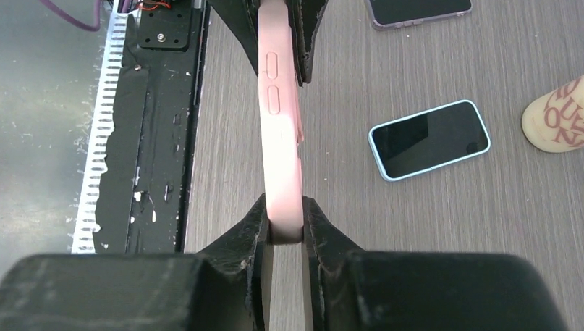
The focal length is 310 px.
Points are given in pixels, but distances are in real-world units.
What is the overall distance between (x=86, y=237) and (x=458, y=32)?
1.884ft

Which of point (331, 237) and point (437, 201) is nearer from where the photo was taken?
point (331, 237)

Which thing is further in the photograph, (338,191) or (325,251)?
(338,191)

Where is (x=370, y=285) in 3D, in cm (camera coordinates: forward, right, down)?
(3.3, 0.8, 1.3)

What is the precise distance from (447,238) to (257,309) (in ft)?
1.247

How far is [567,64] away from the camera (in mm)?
439

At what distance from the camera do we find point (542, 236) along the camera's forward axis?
39.1 cm

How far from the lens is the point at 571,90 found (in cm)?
34.4

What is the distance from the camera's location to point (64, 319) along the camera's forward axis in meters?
0.030

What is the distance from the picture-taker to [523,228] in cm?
39.3

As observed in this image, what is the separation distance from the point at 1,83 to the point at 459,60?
63.6 cm

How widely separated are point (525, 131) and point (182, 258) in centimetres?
50.1

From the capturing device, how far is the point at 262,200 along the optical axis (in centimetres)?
13.2

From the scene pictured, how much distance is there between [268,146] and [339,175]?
0.302 metres

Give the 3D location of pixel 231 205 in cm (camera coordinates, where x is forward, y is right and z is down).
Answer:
(39.9, -7.7, 5.1)

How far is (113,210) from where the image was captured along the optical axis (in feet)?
1.291

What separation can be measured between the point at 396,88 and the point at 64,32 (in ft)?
1.560

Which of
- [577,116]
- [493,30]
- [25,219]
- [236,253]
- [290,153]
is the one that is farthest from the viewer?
[493,30]

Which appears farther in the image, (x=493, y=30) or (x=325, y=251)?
(x=493, y=30)

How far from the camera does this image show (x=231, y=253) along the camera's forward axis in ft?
0.257

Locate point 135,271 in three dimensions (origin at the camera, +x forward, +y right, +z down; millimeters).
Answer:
(33, -17, 11)

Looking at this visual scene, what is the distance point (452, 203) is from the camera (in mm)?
399

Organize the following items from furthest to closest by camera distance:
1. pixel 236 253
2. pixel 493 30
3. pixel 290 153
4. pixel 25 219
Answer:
pixel 493 30 > pixel 25 219 > pixel 290 153 > pixel 236 253
